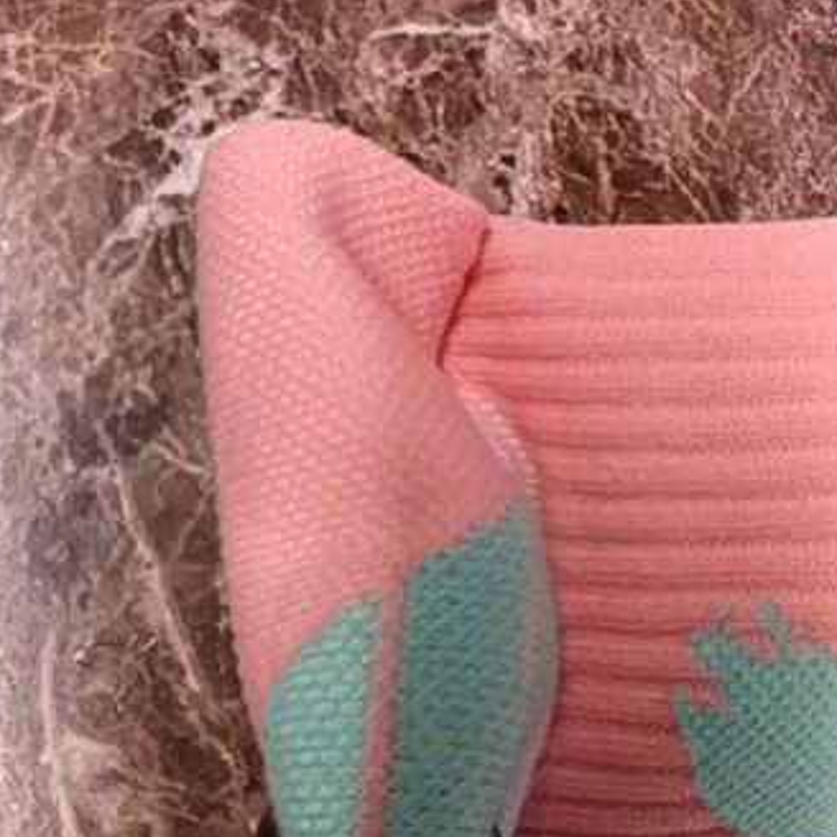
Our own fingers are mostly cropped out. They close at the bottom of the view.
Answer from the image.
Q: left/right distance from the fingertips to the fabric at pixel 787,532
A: 48 millimeters to the right.
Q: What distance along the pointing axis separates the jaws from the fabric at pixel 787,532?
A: 27 millimeters.
